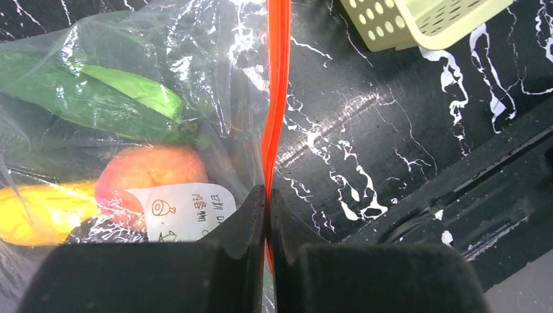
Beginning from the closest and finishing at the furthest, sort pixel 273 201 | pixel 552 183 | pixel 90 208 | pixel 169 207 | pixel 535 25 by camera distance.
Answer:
pixel 273 201
pixel 169 207
pixel 90 208
pixel 535 25
pixel 552 183

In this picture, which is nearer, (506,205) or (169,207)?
(169,207)

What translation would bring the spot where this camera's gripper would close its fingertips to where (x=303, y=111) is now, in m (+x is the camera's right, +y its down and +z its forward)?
(0.032, -0.061, 0.108)

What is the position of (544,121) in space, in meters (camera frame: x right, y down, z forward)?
(0.280, -0.039, 0.285)

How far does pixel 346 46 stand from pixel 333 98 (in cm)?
4.6

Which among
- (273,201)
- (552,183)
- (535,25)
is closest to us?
(273,201)

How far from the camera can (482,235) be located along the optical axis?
1.000 feet

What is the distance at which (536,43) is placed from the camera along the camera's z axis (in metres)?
0.265

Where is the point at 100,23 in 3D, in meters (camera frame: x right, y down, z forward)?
(-0.140, -0.111, 0.227)

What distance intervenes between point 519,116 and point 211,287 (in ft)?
1.177

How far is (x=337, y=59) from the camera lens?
0.825 feet

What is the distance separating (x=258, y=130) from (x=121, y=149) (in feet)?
0.384

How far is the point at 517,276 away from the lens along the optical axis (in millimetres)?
317

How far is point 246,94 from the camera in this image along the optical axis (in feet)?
0.819

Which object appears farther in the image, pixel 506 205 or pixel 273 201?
pixel 506 205

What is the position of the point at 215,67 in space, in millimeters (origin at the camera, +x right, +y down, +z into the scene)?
(-49, -80, 245)

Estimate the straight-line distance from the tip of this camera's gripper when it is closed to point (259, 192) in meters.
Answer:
0.020

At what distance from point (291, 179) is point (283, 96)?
157mm

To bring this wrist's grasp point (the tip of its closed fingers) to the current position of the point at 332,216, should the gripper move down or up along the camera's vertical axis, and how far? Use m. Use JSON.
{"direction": "down", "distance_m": 0.040}

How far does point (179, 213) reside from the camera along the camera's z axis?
0.160 metres

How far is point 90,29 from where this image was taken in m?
0.227

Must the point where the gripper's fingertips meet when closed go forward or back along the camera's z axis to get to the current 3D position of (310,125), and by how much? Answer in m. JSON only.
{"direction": "forward", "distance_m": 0.112}

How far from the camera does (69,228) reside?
0.736 feet

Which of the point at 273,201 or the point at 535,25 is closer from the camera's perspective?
the point at 273,201

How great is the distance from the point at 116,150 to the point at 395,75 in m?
0.255

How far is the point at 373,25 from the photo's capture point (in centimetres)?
21.3

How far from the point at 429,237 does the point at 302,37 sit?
24.4cm
